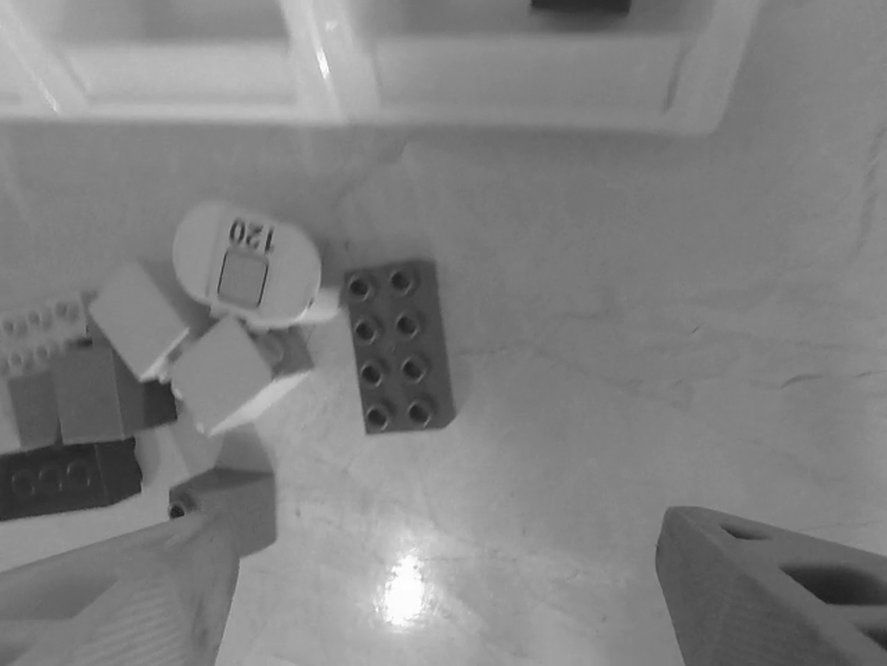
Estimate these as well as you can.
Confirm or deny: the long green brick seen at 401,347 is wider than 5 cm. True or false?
false
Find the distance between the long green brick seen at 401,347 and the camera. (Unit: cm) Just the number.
19.9
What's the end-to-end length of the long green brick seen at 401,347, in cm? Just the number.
6.2
